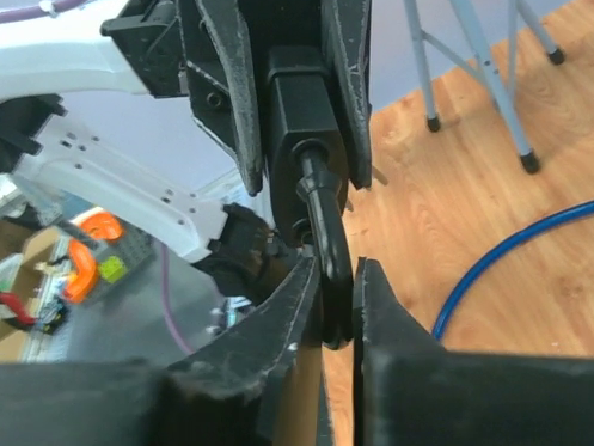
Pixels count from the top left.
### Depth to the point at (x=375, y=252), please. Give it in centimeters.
63.1 centimetres, roughly.

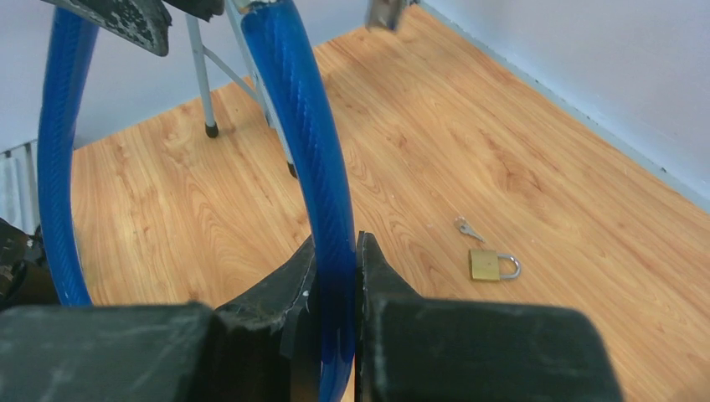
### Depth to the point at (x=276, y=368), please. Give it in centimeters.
6.2 centimetres, roughly.

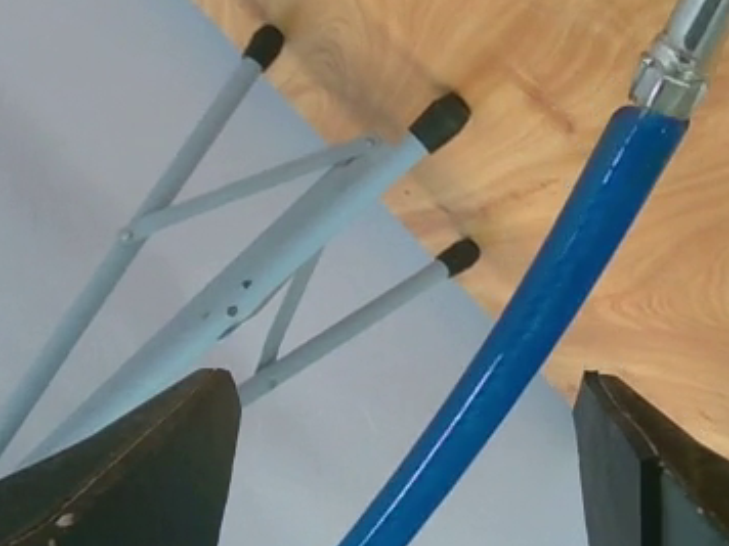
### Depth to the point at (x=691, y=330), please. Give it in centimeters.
40.4 centimetres, roughly.

